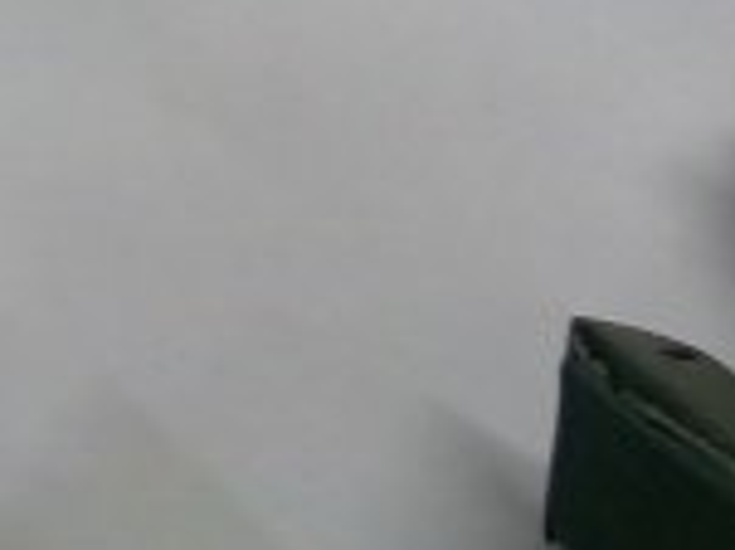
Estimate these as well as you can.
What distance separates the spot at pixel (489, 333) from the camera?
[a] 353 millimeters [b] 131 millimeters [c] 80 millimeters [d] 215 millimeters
[b] 131 millimeters
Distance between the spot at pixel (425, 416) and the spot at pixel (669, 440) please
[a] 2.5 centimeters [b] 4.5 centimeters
[b] 4.5 centimeters
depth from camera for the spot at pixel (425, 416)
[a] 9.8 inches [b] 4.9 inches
[b] 4.9 inches
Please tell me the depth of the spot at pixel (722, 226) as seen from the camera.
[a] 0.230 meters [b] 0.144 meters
[b] 0.144 meters
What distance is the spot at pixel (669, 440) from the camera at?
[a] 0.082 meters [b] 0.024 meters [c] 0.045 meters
[a] 0.082 meters
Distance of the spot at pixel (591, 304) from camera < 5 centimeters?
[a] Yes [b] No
[b] No
